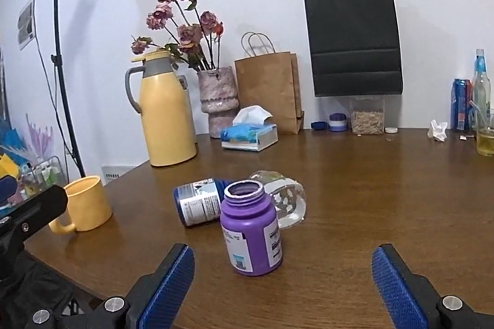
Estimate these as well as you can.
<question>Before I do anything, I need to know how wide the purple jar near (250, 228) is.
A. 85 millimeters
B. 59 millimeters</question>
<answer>B</answer>
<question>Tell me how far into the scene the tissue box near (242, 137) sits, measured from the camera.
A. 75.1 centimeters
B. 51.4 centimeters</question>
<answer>A</answer>
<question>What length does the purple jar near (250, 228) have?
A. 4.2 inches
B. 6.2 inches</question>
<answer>A</answer>
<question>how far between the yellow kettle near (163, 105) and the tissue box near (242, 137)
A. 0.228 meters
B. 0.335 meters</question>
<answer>A</answer>
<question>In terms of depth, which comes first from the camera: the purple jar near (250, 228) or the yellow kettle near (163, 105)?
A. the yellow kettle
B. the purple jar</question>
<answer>B</answer>
